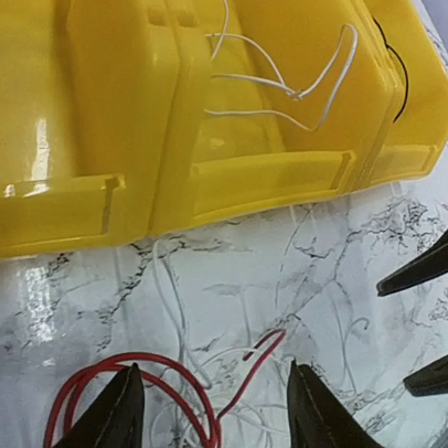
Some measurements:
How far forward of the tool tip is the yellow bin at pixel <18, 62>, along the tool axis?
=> 9.8 cm
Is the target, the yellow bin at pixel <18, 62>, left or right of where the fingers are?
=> left
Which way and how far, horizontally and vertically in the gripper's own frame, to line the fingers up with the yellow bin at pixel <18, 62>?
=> left by 9.1 cm and up by 7.9 cm
